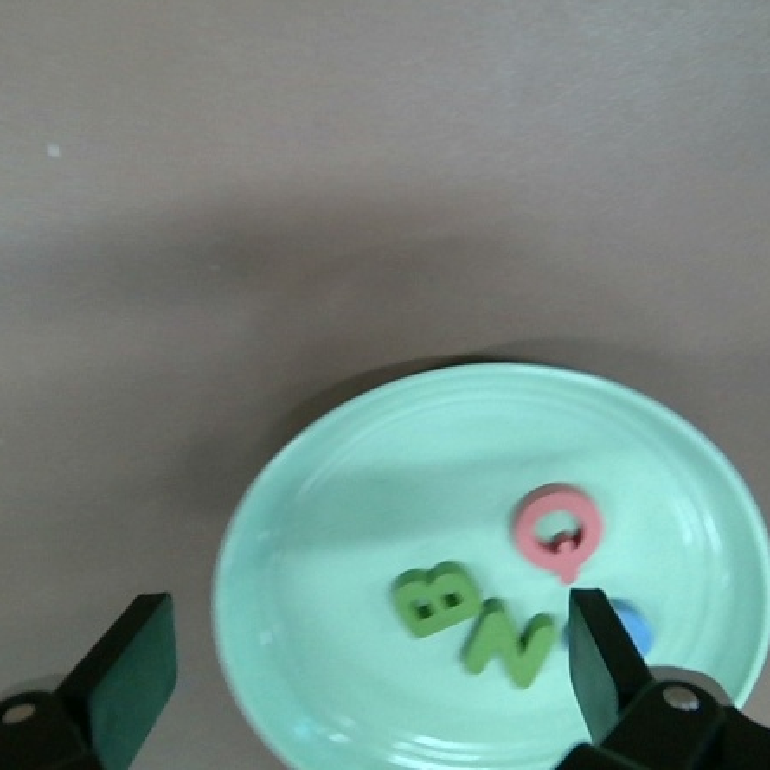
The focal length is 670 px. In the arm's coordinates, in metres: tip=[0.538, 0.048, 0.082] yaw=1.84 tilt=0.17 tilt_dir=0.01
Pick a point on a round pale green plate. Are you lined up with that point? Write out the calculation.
Round pale green plate: at (409, 476)
Spot straight below the gripper: (393, 459)
Offset right in the picture: about 0.006 m
Offset up in the picture: about -0.007 m
Picture right, in the arm's axes = (cos(yaw), sin(yaw)) = (cos(1.84), sin(1.84)) = (-0.266, 0.964)
Picture up, in the arm's axes = (-sin(yaw), cos(yaw)) = (-0.964, -0.266)
Move = offset right * picture right + offset up * picture up = 0.006 * (-0.266, 0.964) + (-0.007) * (-0.964, -0.266) = (0.005, 0.008) m
New position = tip + move = (0.538, 0.048) + (0.005, 0.008) = (0.543, 0.056) m
Length of the move = sqrt(0.005^2 + 0.008^2) = 0.009 m
Lined up (within 0.02 m)? 0.009 < 0.02, so yes
